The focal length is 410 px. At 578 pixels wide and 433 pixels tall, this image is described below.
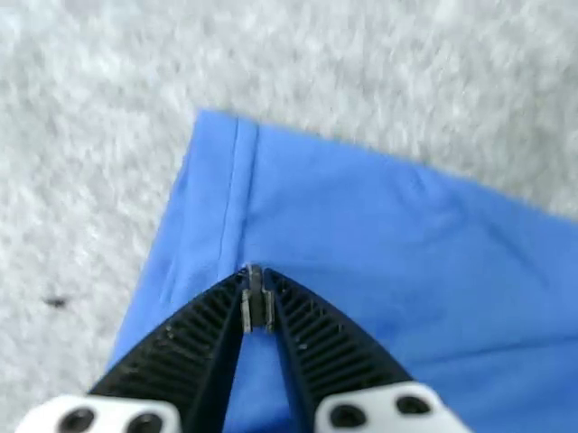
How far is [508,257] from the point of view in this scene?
12.3 centimetres

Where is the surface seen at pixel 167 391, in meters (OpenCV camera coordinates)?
(-0.022, 0.035, 0.080)

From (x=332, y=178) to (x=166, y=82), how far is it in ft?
0.185

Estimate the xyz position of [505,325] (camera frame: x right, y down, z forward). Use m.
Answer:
(0.068, 0.034, 0.125)

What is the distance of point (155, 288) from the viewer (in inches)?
5.03

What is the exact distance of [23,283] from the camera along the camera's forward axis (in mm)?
128

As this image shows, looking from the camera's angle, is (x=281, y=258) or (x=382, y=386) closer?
(x=382, y=386)

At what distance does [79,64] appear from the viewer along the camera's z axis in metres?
0.120

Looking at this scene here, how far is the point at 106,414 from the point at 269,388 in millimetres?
65

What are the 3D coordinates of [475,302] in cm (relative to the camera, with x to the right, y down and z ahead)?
(5.9, 2.7, 12.4)

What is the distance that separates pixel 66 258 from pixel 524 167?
14.3 cm

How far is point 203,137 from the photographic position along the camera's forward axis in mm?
122

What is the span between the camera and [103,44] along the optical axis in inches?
4.70

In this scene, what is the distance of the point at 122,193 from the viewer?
12.5 cm

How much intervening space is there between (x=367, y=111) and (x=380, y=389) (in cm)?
7.8

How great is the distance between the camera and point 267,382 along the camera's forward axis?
0.127 meters

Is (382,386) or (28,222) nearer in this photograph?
(382,386)

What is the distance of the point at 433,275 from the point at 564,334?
0.144ft

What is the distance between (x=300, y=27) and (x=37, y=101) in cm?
8.0

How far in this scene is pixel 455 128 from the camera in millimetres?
123
